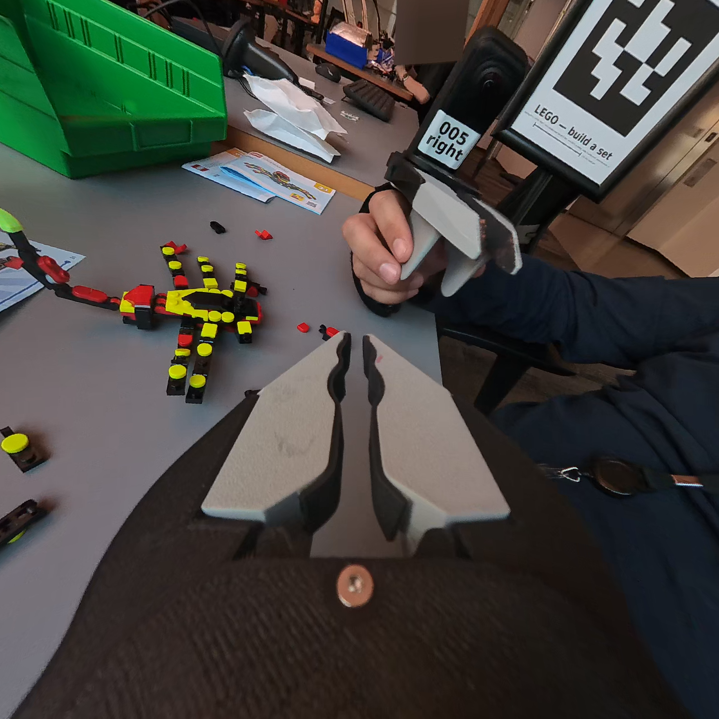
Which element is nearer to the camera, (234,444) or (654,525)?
(234,444)

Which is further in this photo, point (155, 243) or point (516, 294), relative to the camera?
point (516, 294)

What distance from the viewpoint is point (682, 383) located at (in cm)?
29.7

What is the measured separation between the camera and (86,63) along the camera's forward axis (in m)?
0.410

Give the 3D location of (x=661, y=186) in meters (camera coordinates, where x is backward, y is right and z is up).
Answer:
(-4.446, 4.185, 2.392)

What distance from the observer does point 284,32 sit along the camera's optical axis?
465.0cm

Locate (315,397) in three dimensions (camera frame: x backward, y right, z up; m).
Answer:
(-0.095, -0.013, -0.012)

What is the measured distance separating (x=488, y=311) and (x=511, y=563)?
37.6cm

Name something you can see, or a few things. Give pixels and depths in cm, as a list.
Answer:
- grey table [84,396]: 16.5 cm
- green stinger [2,221]: 14.9 cm
- green bin [104,91]: 42.1 cm

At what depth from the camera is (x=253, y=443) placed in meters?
0.079

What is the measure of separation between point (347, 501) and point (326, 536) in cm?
2.2

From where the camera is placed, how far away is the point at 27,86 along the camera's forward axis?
0.781 feet

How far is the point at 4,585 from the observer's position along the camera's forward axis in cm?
11.2

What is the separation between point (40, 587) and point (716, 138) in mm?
6747

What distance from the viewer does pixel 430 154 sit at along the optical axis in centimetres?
26.6

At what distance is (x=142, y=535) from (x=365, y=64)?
9.960 ft

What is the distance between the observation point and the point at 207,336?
19.8 cm

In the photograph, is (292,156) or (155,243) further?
(292,156)
